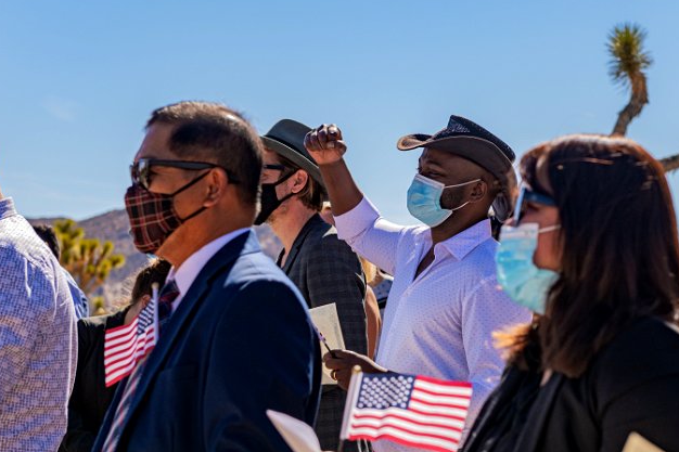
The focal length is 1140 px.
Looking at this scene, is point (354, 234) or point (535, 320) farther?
point (354, 234)

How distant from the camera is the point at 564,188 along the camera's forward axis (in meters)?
2.65

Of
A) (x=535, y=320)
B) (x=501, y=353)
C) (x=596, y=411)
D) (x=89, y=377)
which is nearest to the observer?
(x=596, y=411)

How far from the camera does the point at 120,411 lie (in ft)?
10.3

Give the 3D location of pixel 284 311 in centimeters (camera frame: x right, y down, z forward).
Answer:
(-15, 23, 307)

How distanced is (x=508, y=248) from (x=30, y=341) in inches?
83.0

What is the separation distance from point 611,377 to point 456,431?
33.0 inches

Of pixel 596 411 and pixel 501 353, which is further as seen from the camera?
pixel 501 353

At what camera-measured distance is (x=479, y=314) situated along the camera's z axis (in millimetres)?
4172

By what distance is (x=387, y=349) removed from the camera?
449cm

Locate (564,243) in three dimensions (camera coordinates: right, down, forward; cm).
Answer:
(52, 4, 262)

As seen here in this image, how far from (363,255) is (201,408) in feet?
7.69

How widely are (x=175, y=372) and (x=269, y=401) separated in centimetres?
28

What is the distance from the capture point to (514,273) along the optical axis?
9.22ft

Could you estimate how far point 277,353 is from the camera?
299 cm

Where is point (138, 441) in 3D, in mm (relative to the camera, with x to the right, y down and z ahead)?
(-530, 570, 3034)

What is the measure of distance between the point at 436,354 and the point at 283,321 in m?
1.35

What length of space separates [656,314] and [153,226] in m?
1.55

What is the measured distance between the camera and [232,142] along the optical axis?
11.2 feet

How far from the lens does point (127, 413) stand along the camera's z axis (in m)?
3.07

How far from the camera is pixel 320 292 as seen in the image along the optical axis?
17.9 ft

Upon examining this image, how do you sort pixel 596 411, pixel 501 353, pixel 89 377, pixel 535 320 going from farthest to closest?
1. pixel 89 377
2. pixel 501 353
3. pixel 535 320
4. pixel 596 411

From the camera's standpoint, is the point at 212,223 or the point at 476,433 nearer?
the point at 476,433
